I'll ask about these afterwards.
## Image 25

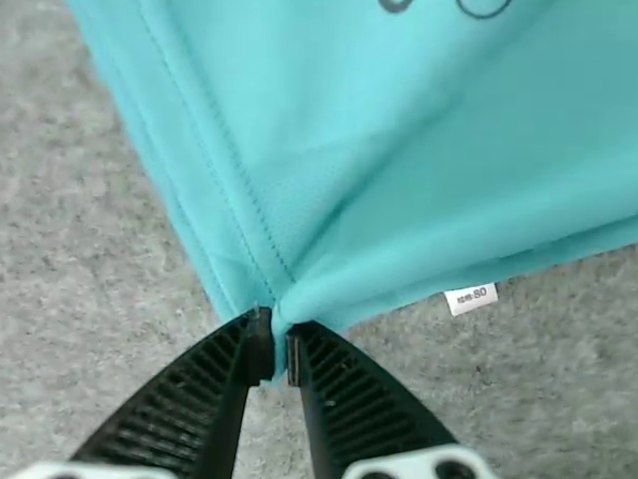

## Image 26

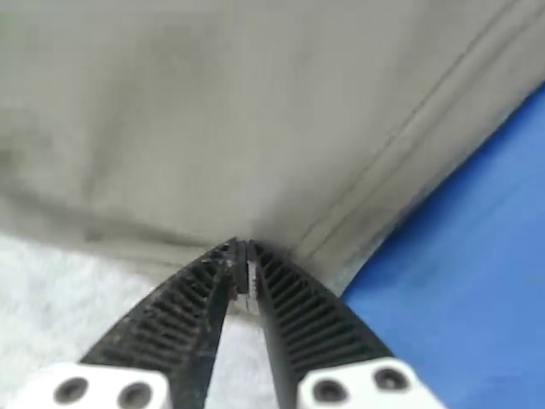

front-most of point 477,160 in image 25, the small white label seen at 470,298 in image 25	point 477,160 in image 25
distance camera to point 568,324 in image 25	0.147 meters
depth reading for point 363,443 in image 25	0.084 meters
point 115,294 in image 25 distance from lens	0.143 meters
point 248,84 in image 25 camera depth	0.117 meters
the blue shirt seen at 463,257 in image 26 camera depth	0.120 meters
